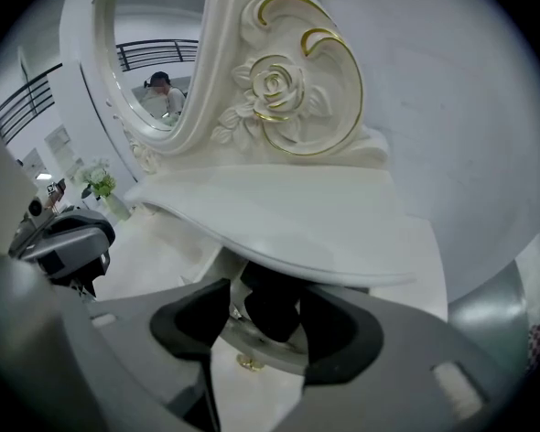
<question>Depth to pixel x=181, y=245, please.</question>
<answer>Approximately 253 mm.</answer>
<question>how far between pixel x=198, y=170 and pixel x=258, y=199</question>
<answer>Approximately 205 mm.</answer>
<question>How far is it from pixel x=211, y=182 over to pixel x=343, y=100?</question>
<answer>Approximately 205 mm.</answer>
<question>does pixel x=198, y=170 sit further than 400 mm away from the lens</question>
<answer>No.</answer>
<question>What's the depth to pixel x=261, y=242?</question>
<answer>Approximately 107 mm.</answer>
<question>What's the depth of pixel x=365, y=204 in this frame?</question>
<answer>Approximately 111 mm.</answer>
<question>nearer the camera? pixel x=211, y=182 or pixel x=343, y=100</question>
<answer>Pixel x=343, y=100.</answer>
